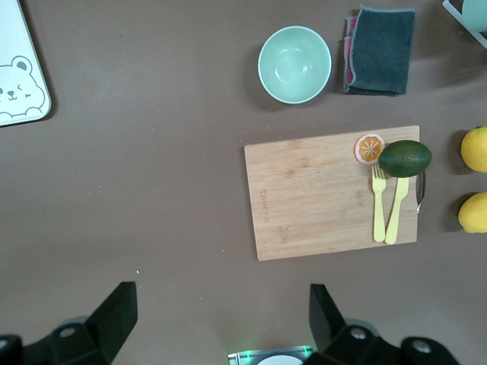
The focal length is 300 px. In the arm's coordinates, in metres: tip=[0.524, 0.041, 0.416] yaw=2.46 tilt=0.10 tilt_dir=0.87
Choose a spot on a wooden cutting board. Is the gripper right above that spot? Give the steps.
Wooden cutting board: pixel (312, 195)
Where the gripper would land: (237, 168)
Offset right in the picture ≈ 0.144 m
Offset up in the picture ≈ -0.054 m
Picture right, in the arm's axes = (cos(yaw), sin(yaw)) = (cos(2.46), sin(2.46)) = (-0.777, 0.630)
Picture up, in the arm's axes = (-sin(yaw), cos(yaw)) = (-0.630, -0.777)
Move = offset right × picture right + offset up × picture up = 0.144 × (-0.777, 0.630) + (-0.054) × (-0.630, -0.777) = (-0.078, 0.133) m
New position = tip + move = (0.524, 0.041) + (-0.078, 0.133) = (0.446, 0.174) m
Length of the move = √((-0.078)² + 0.133²) = 0.154 m
Lined up (within 0.02 m)? 0.154 ≥ 0.02, so no
